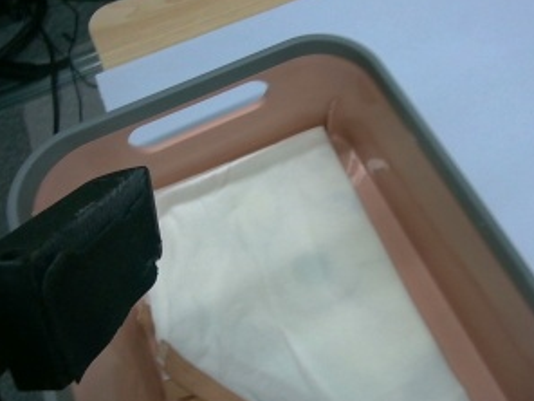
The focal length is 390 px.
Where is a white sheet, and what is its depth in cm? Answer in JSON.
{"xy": [273, 271], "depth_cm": 24.8}
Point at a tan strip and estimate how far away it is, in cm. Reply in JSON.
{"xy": [184, 380], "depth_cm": 22.5}
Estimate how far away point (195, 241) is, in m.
0.26
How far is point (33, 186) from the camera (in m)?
0.19
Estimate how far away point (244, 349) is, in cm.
23.1
